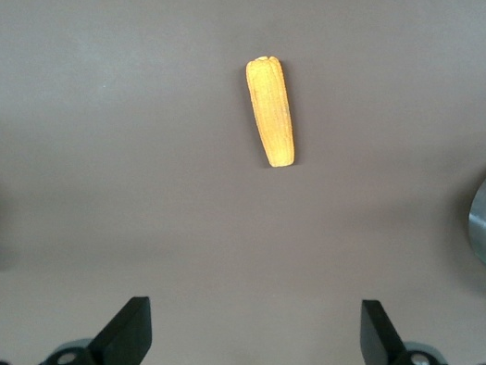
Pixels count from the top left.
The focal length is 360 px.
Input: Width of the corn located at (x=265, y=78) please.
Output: 0.046 m
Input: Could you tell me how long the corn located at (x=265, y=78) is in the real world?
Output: 0.153 m
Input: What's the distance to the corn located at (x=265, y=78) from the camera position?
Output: 0.483 m
